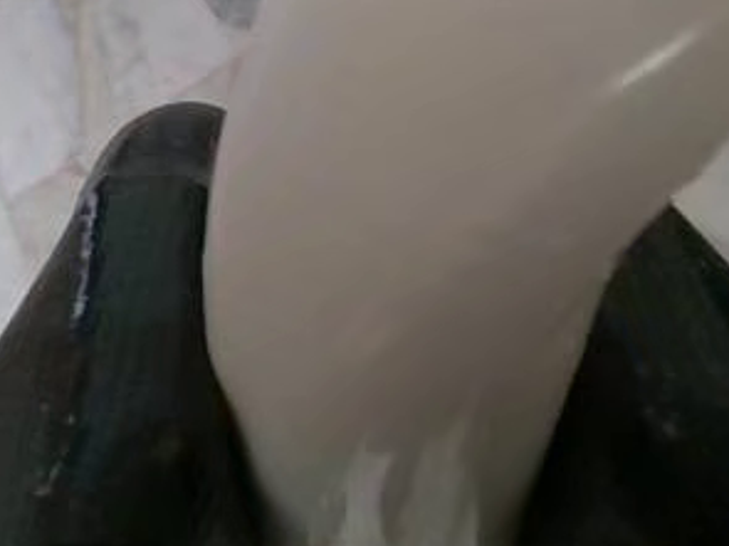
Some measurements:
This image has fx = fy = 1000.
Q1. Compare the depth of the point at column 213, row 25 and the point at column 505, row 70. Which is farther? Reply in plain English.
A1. In terms of distance to the camera, between the point at column 213, row 25 and the point at column 505, row 70 the larger belongs to the point at column 213, row 25.

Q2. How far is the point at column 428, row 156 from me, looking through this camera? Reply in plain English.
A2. In camera coordinates, the point at column 428, row 156 has a depth of 6.7 cm.

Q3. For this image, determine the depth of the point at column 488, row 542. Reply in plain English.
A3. The point at column 488, row 542 is at a depth of 7.3 cm.

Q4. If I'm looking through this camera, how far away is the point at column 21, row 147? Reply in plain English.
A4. The point at column 21, row 147 is at a depth of 103.2 cm.

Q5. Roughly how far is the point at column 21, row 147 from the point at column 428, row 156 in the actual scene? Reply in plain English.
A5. The 3D distance between the point at column 21, row 147 and the point at column 428, row 156 comes to 104.2 cm.

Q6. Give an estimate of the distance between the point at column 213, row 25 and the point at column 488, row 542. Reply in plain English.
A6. The direct distance between the point at column 213, row 25 and the point at column 488, row 542 works out to 109.4 cm.

